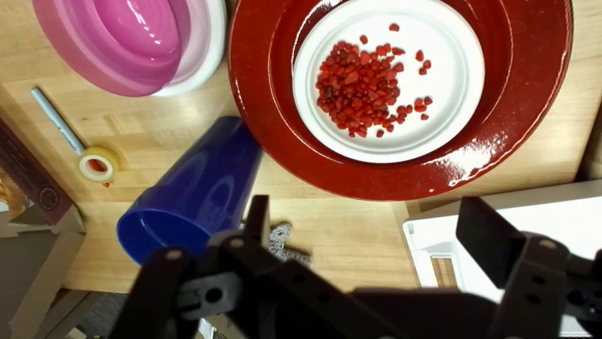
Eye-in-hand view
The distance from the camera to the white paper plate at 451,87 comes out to 28.3 cm.
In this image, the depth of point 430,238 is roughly 38.7 cm.
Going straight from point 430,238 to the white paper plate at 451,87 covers 18.0 cm.
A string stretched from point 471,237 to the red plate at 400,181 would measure 18.7 cm.
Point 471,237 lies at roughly 14.9 cm from the camera.
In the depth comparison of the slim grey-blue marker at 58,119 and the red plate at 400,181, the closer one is the red plate.
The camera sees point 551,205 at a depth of 31.1 cm.
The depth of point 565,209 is 32.0 cm.
